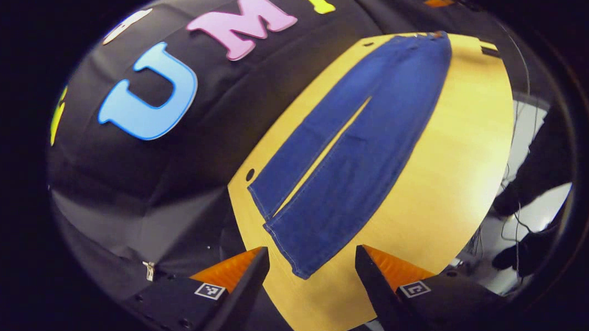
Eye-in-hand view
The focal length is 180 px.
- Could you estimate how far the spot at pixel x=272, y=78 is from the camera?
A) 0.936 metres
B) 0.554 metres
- B
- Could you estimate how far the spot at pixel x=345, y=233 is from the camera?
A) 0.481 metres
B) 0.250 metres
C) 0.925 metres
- B
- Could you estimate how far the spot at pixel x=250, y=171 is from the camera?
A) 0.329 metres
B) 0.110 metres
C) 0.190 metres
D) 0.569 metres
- D
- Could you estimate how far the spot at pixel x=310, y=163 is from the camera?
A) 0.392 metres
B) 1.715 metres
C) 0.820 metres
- A
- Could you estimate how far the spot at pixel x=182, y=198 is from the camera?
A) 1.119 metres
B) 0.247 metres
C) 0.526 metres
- C
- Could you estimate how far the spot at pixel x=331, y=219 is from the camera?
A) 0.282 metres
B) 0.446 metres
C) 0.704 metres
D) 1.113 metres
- A
